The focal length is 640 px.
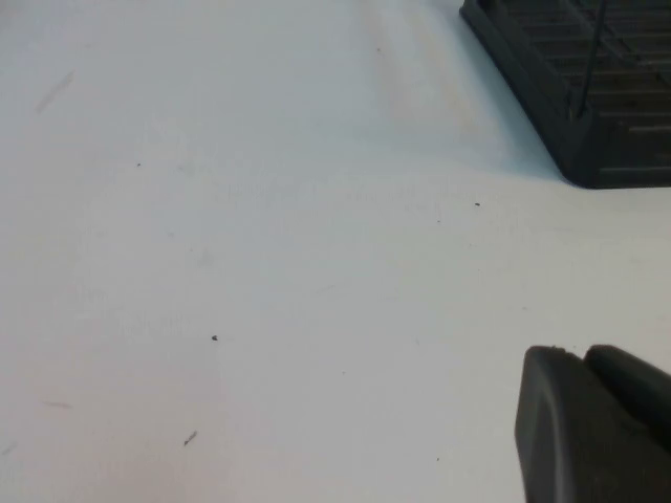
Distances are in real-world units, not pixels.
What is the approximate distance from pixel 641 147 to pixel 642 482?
0.340m

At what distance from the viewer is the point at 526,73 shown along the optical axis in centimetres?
43.8

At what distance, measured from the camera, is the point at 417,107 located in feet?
1.497

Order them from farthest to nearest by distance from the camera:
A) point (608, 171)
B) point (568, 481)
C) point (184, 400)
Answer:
point (608, 171) > point (184, 400) > point (568, 481)

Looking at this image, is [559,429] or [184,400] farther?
[184,400]

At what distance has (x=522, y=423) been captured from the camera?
0.117 metres

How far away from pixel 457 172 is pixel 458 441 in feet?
0.635

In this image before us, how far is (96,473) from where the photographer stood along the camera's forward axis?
0.242m

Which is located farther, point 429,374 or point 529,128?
point 529,128

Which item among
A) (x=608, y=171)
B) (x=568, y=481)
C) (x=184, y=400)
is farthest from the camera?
(x=608, y=171)

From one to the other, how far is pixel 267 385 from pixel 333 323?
0.049m

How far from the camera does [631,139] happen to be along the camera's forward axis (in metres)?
0.368

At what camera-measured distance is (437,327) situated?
0.306m

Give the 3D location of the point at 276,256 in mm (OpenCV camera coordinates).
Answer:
(-33, -1, 344)

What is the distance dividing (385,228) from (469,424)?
0.133 m

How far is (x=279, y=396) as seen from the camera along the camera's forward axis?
27.0 cm

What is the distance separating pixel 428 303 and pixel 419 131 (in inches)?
6.27

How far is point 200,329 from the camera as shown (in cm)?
29.8

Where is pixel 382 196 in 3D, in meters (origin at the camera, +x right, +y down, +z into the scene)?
(0.026, -0.037, 0.380)

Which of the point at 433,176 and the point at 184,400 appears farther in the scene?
the point at 433,176

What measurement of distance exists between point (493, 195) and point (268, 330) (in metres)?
0.166

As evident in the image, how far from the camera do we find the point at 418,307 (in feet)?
1.036

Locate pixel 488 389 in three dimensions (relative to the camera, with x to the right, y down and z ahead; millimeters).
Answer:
(64, 56, 274)
